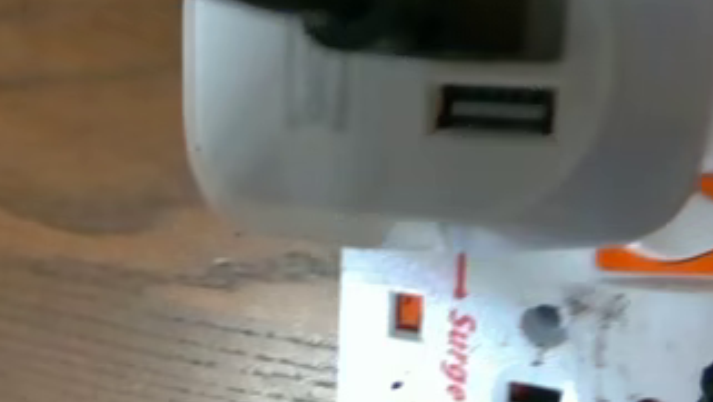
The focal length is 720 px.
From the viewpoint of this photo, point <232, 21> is 0.091 m away.
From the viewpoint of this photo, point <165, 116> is 0.165 m away.
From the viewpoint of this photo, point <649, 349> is 0.116 m away.
